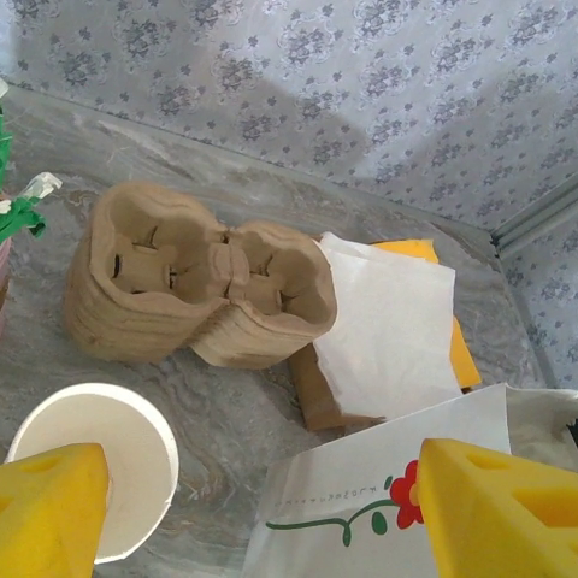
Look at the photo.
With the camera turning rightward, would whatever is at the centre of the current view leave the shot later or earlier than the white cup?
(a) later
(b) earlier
a

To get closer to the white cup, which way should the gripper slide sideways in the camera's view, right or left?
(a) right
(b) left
b

